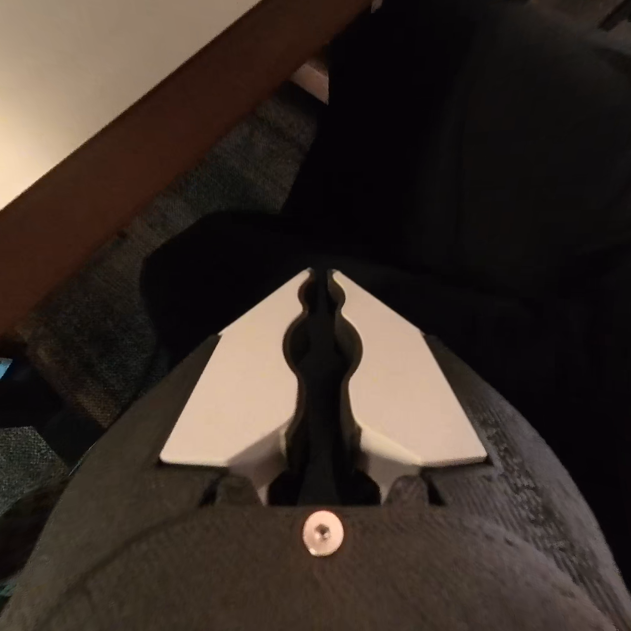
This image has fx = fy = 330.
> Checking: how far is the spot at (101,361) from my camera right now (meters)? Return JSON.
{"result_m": 0.775}
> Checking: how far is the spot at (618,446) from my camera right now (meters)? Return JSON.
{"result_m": 0.141}
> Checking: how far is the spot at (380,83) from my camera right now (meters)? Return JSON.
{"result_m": 0.275}
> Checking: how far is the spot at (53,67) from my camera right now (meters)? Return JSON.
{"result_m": 0.103}
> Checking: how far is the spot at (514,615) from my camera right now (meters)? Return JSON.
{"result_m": 0.043}
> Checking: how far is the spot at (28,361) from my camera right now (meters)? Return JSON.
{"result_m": 0.775}
